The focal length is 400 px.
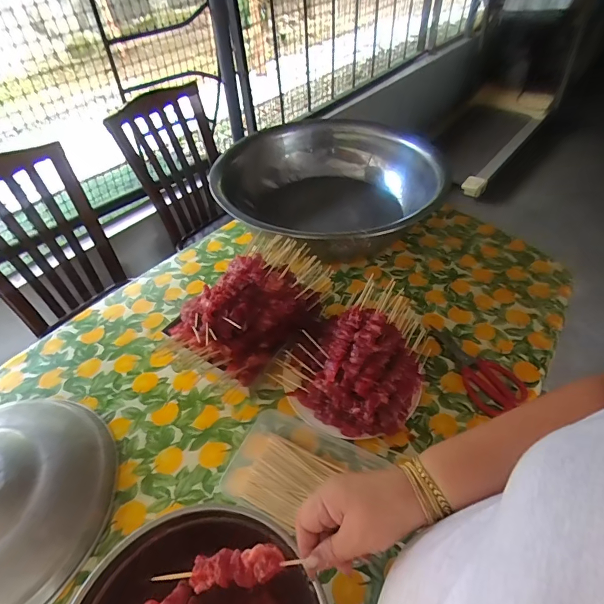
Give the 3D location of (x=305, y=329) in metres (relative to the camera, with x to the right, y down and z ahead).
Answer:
(0.007, 0.053, 0.775)

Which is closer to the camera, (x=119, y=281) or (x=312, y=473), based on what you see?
(x=312, y=473)

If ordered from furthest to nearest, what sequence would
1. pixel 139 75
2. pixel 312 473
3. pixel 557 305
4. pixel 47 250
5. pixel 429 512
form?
pixel 139 75
pixel 47 250
pixel 557 305
pixel 312 473
pixel 429 512

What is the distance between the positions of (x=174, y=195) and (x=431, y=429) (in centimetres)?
132.4

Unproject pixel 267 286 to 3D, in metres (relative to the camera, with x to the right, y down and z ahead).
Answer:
(-0.067, -0.029, 0.764)

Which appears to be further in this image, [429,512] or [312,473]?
[312,473]

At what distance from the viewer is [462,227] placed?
111.3 cm

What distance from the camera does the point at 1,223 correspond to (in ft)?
3.784

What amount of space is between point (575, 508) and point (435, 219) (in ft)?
3.402

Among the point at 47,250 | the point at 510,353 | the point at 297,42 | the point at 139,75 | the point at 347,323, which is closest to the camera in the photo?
the point at 347,323

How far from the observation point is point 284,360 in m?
0.758

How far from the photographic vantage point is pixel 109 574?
17.55 inches

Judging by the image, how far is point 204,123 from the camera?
1.615 metres

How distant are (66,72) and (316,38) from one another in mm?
1612

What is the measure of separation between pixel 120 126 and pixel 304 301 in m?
1.005

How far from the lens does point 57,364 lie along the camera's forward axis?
2.713 ft

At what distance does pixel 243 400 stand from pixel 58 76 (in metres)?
1.224

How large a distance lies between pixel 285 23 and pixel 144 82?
1.116 m

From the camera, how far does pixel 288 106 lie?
7.157ft

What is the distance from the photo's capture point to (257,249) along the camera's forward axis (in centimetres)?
107.2

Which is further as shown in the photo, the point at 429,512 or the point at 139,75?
the point at 139,75

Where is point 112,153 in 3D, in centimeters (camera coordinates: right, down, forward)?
(-71.1, -55.7, 149.5)

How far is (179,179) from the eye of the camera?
1587mm
